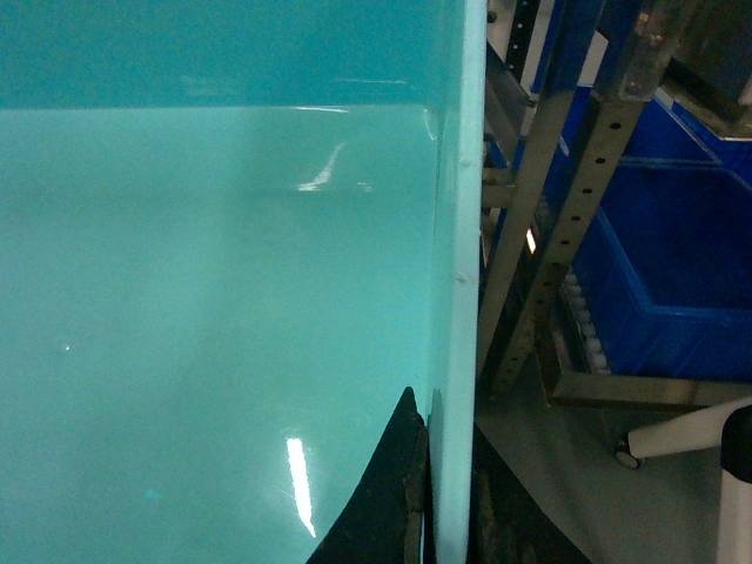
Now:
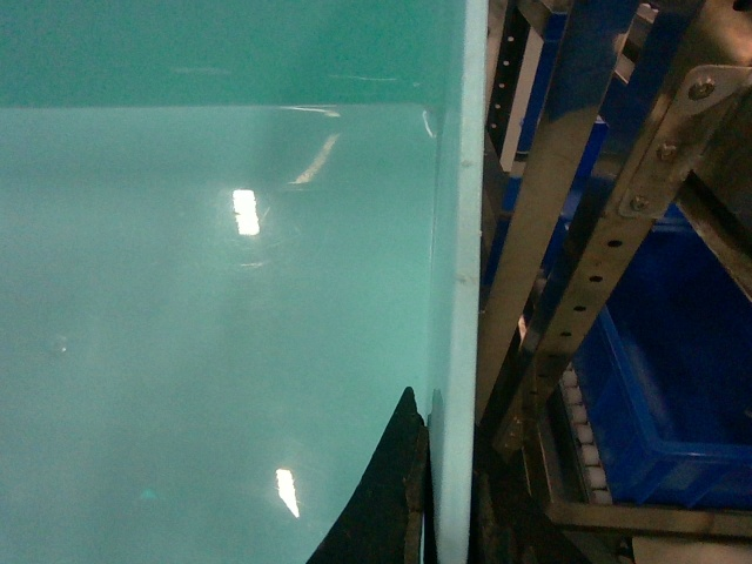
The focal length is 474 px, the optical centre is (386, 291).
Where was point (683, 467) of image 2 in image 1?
[669, 327]
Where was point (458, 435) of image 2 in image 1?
on the gripper
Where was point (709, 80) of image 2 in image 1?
out of view
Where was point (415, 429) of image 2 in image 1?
on the gripper
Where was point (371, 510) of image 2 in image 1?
on the gripper
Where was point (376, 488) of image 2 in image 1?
on the gripper
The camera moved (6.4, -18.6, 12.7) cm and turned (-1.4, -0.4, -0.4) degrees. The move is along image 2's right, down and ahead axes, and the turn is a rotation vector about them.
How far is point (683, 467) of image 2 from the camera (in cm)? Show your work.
Same point in image 1: (669, 327)
Lens distortion: small
Corrected for the turn = (669, 327) rotated by (1.4, 0.4, 0.4) degrees = (673, 317)
Parallax in y = 317 − 467 = -150 px
Pixels from centre = 317 − 291 = 26 px
Depth = (focal length × move down − pixels from centre × move ahead) / parallax = (474 × (-18.6) − 26 × 12.7) / (-150) = (-8816.4 − 330.2) / (-150) = -9146.6 / (-150) = 61.0 cm
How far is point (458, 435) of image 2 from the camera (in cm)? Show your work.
Same point in image 1: it moves with the camera, so can't triangulate
Depth by eye ≈ 7.4 cm
